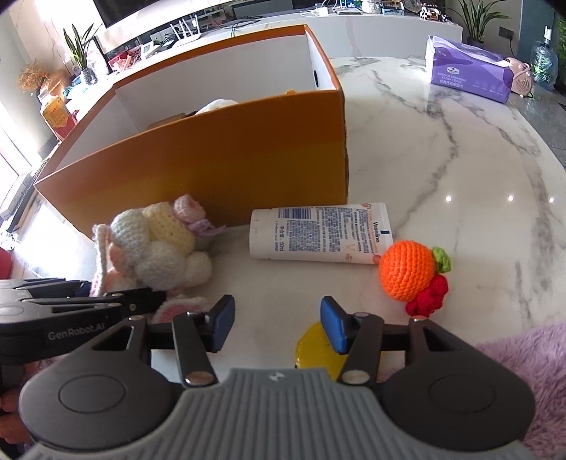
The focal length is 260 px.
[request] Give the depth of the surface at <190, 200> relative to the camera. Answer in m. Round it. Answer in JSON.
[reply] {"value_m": 0.19}
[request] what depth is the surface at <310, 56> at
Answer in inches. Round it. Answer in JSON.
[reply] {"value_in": 11}
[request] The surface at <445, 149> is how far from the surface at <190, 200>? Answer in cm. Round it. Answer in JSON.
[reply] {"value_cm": 27}
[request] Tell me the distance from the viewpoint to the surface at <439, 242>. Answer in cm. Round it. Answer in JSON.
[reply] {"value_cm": 19}
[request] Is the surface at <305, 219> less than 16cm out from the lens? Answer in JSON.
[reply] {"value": false}
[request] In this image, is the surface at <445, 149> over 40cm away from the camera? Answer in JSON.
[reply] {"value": false}
